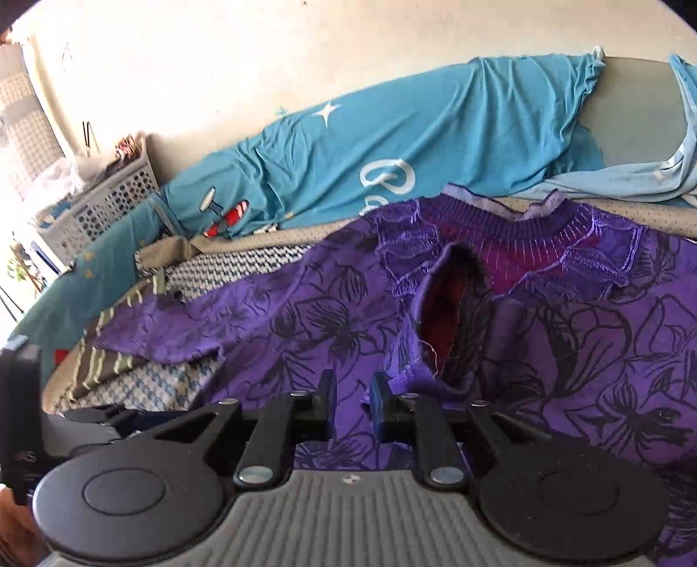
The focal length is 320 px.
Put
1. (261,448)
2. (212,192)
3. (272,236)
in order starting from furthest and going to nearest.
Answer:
(212,192)
(272,236)
(261,448)

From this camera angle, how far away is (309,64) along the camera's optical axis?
16.14 inches

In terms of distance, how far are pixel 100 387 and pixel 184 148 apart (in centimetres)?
58.5

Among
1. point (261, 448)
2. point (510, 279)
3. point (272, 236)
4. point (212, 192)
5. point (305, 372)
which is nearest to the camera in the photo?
point (261, 448)

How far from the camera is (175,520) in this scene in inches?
1.52

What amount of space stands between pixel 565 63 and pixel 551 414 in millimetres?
327

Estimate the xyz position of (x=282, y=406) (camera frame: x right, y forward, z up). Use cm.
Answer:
(-1.9, 8.6, -2.9)

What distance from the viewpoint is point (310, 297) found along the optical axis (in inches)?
11.98

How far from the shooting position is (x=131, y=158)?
66.1 centimetres

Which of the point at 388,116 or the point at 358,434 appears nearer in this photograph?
the point at 358,434

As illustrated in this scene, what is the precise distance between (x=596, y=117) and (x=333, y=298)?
1.071 feet

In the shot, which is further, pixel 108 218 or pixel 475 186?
pixel 108 218

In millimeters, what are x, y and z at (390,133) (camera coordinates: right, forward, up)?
(49, 349, 201)

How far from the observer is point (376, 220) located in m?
0.34

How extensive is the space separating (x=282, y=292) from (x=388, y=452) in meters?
0.21

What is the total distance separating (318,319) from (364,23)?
0.41m

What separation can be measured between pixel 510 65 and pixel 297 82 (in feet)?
1.12

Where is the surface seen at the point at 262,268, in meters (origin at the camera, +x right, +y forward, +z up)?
(-0.124, 0.450, 0.047)

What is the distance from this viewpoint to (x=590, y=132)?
0.736ft

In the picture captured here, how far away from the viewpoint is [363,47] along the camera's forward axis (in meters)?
0.36

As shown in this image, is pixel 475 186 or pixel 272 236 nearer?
pixel 475 186

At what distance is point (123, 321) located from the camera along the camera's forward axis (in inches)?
18.25

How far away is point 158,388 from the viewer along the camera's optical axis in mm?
345
